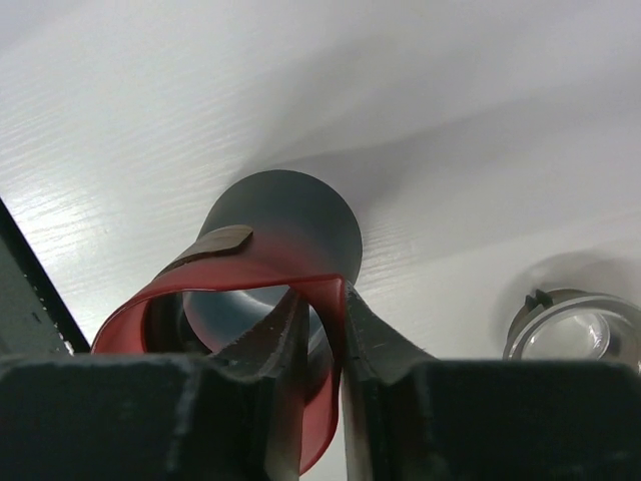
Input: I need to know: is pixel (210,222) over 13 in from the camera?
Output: nope
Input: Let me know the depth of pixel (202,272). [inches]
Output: 4.5
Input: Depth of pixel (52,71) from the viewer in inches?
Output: 8.2
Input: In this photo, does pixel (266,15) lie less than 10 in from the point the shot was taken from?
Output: yep
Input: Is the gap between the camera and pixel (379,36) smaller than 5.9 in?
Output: nope
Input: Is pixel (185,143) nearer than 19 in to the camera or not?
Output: yep
